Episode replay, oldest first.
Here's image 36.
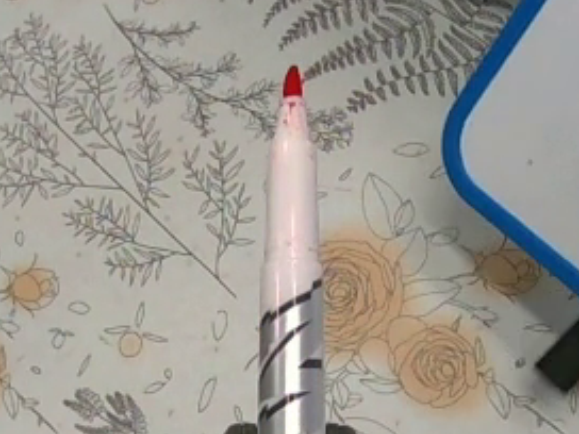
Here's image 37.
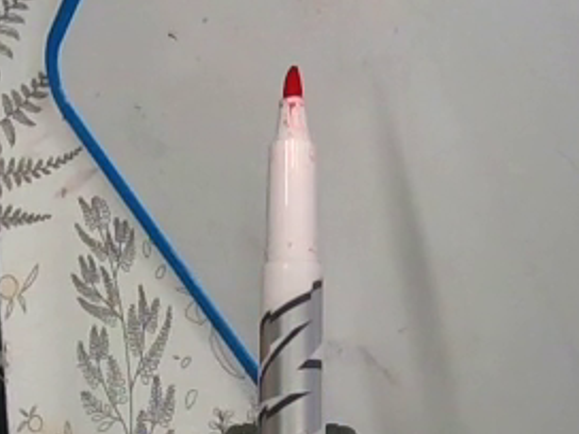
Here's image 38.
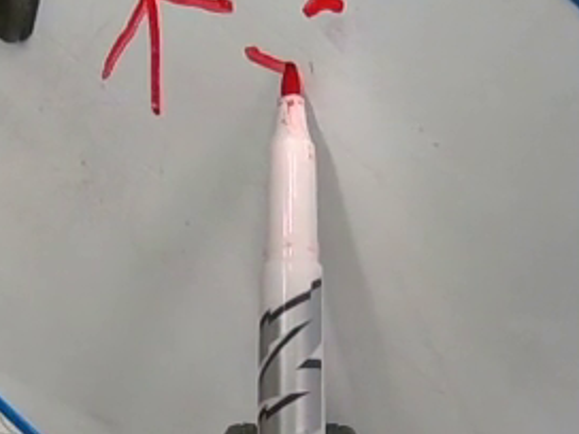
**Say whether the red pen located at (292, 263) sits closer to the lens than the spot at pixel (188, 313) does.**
yes

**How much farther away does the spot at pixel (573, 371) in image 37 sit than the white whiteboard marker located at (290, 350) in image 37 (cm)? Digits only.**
7.2

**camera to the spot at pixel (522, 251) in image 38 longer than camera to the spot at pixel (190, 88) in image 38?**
no

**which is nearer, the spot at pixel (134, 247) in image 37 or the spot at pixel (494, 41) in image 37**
spot at pixel (494, 41) in image 37

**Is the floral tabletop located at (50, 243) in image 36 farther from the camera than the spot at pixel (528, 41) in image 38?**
yes

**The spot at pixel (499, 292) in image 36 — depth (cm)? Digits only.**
27.2

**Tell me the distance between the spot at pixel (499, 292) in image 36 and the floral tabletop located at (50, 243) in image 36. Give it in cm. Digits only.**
16.6

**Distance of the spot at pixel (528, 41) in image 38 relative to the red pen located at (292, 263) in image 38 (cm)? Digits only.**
4.6

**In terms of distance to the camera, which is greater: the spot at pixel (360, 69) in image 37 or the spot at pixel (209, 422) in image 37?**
spot at pixel (209, 422) in image 37

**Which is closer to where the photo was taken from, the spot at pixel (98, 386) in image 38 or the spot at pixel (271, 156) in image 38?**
spot at pixel (271, 156) in image 38

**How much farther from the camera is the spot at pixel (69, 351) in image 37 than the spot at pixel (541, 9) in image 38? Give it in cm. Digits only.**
18.3

